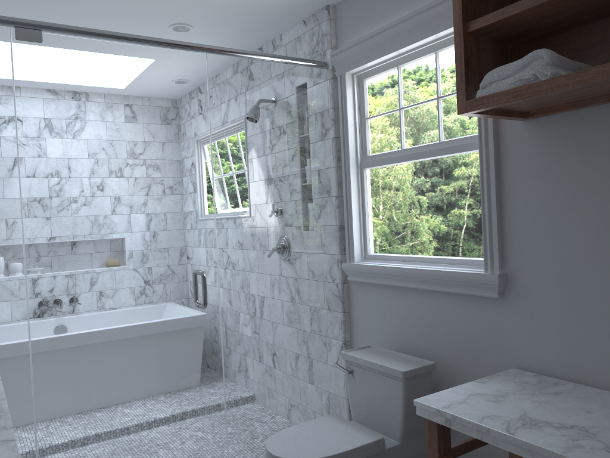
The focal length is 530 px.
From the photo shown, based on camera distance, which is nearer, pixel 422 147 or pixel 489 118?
pixel 489 118

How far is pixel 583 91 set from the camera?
1605 mm

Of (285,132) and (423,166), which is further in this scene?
(423,166)

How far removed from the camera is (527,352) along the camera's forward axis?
2017mm

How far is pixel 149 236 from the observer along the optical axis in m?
6.50

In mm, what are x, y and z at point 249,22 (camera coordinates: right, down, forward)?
(-323, -1211, 3098)

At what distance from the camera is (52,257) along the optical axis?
5.97 m

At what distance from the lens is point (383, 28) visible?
2.52 m

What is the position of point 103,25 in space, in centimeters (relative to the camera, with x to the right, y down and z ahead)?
(-116, -117, 304)

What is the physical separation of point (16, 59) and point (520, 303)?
6760 millimetres

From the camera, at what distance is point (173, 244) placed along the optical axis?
21.7ft

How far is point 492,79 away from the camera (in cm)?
168

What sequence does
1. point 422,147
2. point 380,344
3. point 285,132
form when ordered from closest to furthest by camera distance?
point 422,147
point 380,344
point 285,132

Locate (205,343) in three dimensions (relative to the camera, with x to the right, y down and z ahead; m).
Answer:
(-1.15, 1.33, 6.12)

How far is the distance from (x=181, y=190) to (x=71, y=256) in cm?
164

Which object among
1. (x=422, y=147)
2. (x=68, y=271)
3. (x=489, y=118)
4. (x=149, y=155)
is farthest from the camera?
(x=149, y=155)

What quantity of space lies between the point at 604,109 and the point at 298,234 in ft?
14.2

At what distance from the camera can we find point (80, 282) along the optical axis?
5885 millimetres

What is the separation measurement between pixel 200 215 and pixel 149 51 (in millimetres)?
2121

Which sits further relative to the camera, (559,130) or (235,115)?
(235,115)

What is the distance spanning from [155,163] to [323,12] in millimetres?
4555

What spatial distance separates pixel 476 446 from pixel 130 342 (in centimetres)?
409

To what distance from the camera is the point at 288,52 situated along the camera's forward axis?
129 inches
